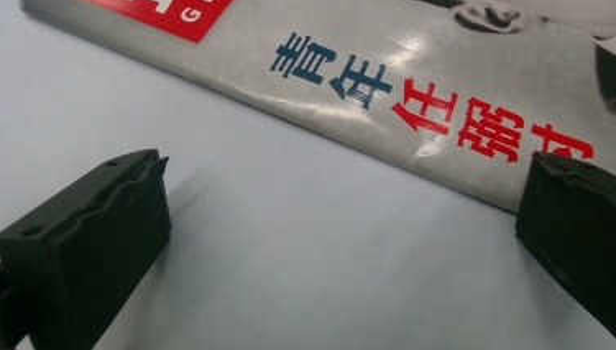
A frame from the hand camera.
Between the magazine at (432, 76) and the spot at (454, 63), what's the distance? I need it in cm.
1.0 cm.

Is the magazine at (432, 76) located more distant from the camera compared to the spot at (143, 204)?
Yes.

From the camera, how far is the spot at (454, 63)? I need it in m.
0.113 m.

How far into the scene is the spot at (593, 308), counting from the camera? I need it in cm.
6.6 cm.

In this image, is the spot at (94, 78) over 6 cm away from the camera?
Yes.

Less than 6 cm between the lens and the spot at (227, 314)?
No.

